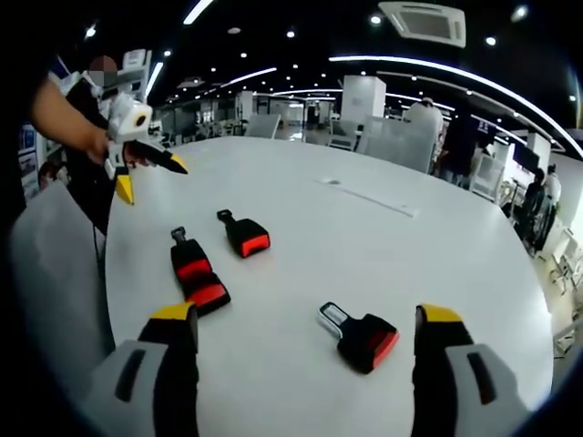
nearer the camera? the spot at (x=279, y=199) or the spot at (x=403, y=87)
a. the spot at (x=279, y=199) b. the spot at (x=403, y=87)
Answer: a
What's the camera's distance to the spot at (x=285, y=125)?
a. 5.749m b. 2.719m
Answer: a
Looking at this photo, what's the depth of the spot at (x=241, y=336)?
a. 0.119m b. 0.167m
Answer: b
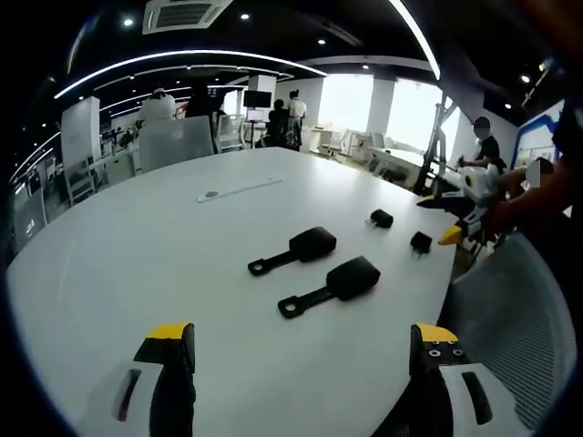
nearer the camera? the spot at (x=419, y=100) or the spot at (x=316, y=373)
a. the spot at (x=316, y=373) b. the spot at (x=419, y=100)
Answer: a
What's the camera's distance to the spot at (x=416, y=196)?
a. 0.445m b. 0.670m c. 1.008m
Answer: b
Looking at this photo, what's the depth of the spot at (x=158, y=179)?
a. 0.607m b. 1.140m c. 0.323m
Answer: a
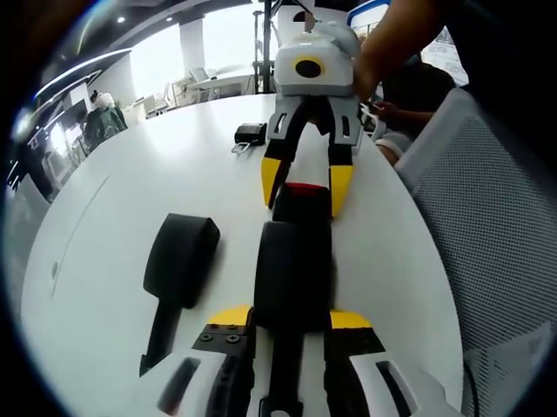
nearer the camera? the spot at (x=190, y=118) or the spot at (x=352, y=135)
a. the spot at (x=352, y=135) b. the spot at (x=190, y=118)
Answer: a
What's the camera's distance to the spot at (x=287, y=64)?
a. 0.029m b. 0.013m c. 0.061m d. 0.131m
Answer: d
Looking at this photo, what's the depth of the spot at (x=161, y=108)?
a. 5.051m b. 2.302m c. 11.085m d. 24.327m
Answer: b
